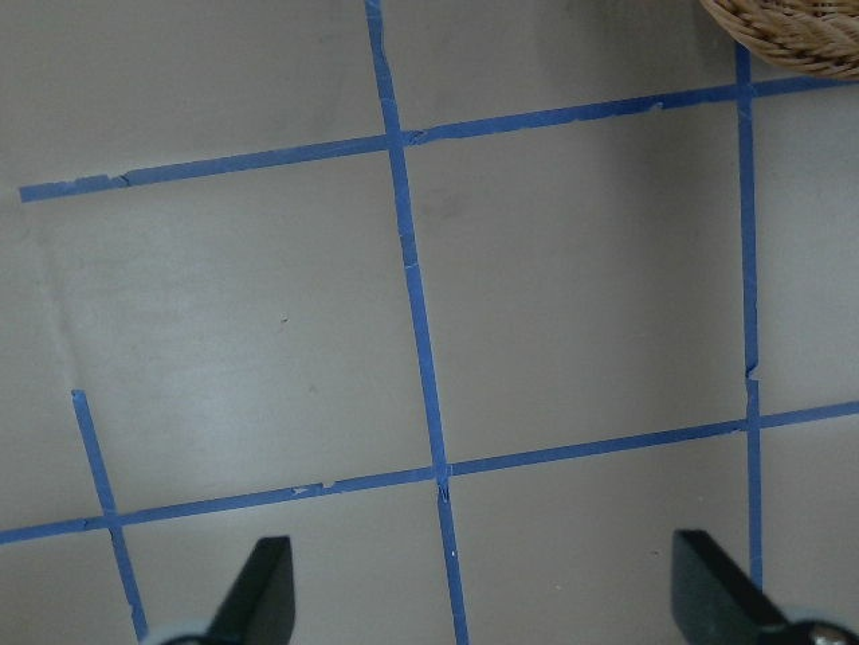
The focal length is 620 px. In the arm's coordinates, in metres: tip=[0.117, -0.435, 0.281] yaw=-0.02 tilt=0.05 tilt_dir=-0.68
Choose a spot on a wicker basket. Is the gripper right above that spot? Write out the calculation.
Wicker basket: at (807, 36)
Spot straight below the gripper: (432, 346)
Gap right in the image ≈ 0.216 m
Gap up in the image ≈ 0.186 m
Image right, in the arm's axes = (cos(yaw), sin(yaw)) = (cos(-0.02), sin(-0.02)) = (1.000, -0.020)
Image up, in the arm's axes = (-sin(yaw), cos(yaw)) = (0.020, 1.000)
Move = gap right · image right + gap up · image up = 0.216 · (1.000, -0.020) + 0.186 · (0.020, 1.000) = (0.220, 0.182) m
New position = tip + move = (0.117, -0.435) + (0.220, 0.182) = (0.337, -0.253) m
Distance to move = √(0.220² + 0.182²) = 0.286 m
Lined up (within 0.02 m)? 0.286 ≥ 0.02, so no
